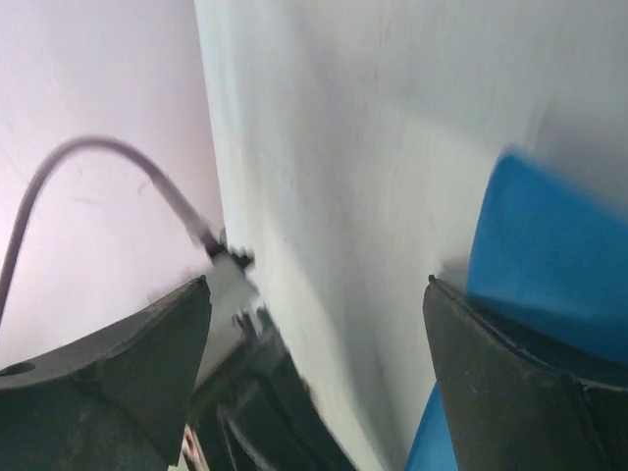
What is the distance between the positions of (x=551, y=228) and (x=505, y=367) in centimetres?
3.1

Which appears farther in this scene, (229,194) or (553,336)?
(229,194)

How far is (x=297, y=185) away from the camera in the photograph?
0.279 metres

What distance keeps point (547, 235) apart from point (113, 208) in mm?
739

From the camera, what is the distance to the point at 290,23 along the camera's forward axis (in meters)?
0.229

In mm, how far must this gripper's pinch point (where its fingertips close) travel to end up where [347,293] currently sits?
87

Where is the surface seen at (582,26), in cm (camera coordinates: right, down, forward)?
(5.2, -4.1, 8.0)

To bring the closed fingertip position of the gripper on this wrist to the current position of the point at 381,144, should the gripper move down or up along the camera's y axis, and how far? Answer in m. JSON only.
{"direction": "up", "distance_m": 0.052}

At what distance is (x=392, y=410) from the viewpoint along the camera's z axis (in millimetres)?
210

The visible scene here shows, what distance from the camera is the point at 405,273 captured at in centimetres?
16.7

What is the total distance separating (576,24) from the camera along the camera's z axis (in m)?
0.081

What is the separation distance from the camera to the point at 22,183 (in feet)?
2.102

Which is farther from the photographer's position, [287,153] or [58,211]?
[58,211]

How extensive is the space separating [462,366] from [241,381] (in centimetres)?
12.3

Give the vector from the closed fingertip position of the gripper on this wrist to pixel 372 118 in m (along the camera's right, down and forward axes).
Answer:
(0.022, -0.063, 0.017)

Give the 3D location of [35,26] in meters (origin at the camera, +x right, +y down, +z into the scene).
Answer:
(-0.356, -0.268, 0.542)

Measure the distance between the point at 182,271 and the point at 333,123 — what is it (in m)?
0.710

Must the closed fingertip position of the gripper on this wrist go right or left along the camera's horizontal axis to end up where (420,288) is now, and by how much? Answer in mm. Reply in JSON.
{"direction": "right", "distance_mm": 39}

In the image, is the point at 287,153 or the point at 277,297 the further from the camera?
the point at 277,297

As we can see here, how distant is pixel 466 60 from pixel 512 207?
0.139ft

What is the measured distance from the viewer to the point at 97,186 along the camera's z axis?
27.04 inches

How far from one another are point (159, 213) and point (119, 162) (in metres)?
0.115

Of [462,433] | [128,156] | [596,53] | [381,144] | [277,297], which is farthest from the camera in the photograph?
[128,156]

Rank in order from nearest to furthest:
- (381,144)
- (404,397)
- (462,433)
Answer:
(462,433), (381,144), (404,397)

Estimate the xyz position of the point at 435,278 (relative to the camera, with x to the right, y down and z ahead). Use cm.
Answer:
(4.0, 1.4, 13.9)

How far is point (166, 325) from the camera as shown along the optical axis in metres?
0.104

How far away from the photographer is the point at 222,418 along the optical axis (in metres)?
0.189
